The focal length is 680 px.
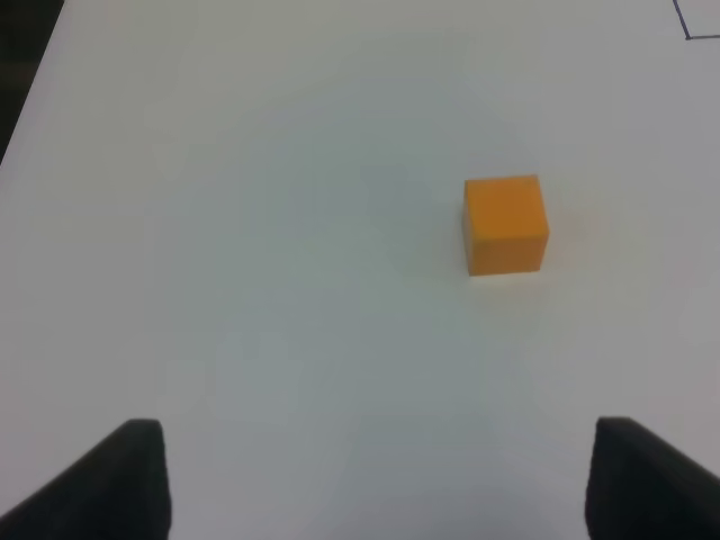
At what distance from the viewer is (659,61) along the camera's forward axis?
46.7cm

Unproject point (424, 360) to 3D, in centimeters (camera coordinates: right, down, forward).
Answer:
(3.6, 5.1, 37.2)

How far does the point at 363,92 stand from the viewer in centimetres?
47.6

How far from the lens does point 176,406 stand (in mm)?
371

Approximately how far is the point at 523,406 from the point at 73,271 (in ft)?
0.906

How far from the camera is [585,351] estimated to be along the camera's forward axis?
0.367 meters

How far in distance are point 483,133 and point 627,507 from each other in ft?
1.222

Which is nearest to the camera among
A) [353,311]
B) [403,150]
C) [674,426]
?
[674,426]

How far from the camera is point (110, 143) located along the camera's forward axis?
0.472m

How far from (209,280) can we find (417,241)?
0.127m

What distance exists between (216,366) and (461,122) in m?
0.224

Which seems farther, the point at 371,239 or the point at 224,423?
the point at 371,239

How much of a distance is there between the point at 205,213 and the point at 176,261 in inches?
1.49

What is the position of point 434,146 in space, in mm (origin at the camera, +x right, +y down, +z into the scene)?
(50, -78, 446)

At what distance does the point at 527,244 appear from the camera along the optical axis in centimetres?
36.4

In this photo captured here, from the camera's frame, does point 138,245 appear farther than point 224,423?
Yes

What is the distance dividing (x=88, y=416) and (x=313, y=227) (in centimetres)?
16.6

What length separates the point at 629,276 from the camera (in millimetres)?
387

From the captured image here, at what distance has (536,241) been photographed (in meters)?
0.362

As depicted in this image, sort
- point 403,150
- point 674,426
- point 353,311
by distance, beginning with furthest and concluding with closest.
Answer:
1. point 403,150
2. point 353,311
3. point 674,426

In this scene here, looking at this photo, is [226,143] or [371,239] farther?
[226,143]

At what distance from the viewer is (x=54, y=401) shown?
0.379m

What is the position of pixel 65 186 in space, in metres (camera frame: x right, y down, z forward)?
(-0.194, -0.053, 0.456)
